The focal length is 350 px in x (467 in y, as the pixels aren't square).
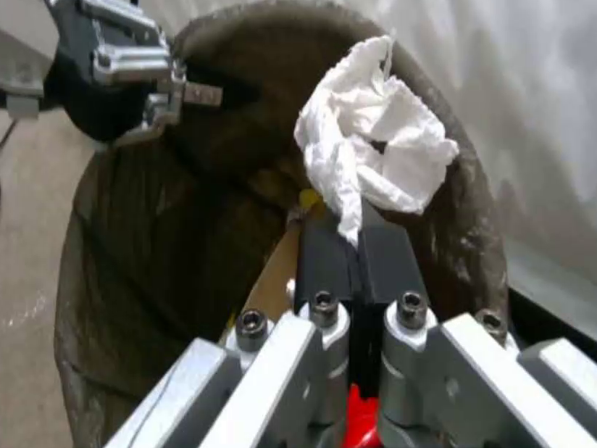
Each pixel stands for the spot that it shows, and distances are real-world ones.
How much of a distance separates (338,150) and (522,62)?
9.53 inches

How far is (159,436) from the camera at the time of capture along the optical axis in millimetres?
65

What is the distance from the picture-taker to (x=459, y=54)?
0.314 m

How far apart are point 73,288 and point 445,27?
34.4cm

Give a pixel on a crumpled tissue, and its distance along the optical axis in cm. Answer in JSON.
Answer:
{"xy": [372, 137], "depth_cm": 13.2}

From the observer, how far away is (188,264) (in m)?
0.344

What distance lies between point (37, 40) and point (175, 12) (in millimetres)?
506

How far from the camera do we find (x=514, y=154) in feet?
0.980

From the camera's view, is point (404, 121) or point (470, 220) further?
point (470, 220)

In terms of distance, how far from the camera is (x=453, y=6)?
1.019ft

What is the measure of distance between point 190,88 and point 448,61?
0.234m

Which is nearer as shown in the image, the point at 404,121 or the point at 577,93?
the point at 404,121

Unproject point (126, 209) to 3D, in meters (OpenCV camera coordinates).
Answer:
(-0.129, -0.008, 0.270)

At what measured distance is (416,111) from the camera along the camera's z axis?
0.131m

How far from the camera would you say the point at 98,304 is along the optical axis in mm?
260

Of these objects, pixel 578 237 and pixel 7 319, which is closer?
pixel 578 237

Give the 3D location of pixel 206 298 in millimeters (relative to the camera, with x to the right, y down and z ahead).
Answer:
(-94, 57, 368)

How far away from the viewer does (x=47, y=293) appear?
2.310ft
